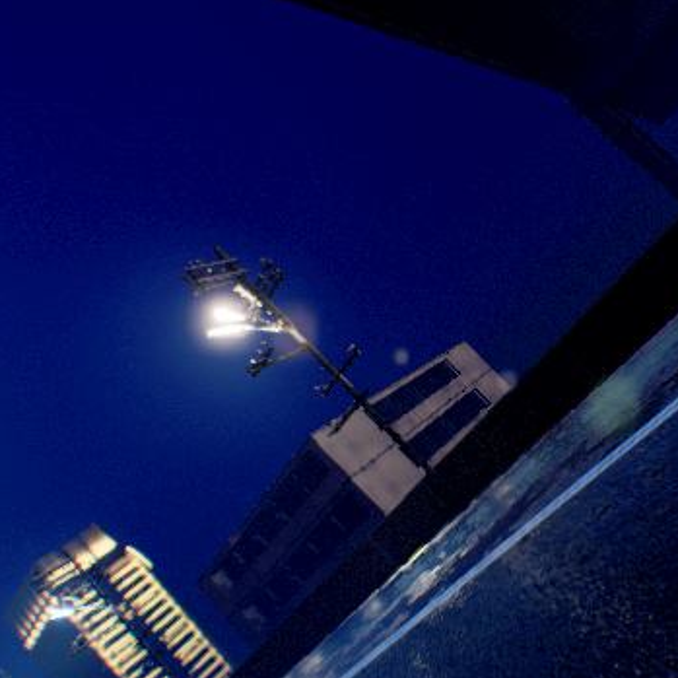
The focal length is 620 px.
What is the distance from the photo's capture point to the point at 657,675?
1979 mm

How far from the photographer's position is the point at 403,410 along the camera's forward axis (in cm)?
3946

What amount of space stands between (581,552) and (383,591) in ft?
42.1

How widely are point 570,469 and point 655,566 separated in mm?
4577

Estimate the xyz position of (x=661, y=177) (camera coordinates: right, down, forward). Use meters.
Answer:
(23.28, -11.55, 41.86)

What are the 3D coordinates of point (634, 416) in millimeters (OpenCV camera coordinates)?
(3278, 869, 6376)

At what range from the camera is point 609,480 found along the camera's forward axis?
494 cm

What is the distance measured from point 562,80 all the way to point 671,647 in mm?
46134

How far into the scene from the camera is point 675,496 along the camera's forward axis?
129 inches

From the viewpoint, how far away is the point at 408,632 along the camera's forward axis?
7.21 m

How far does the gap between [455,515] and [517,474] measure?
15.5ft

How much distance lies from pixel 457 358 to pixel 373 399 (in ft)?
35.3

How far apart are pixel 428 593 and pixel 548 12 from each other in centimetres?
2814

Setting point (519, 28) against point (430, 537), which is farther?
point (519, 28)

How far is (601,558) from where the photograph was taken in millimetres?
3492

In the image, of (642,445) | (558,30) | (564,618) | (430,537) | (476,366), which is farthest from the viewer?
(476,366)

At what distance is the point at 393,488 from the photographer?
1281 inches

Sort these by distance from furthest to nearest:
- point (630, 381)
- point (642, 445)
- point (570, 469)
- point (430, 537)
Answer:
point (430, 537)
point (630, 381)
point (570, 469)
point (642, 445)

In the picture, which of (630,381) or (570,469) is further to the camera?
(630,381)

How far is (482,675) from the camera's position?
11.8ft

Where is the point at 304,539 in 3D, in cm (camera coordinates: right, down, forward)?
(-166, 1121, 3487)

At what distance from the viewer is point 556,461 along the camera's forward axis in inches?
341
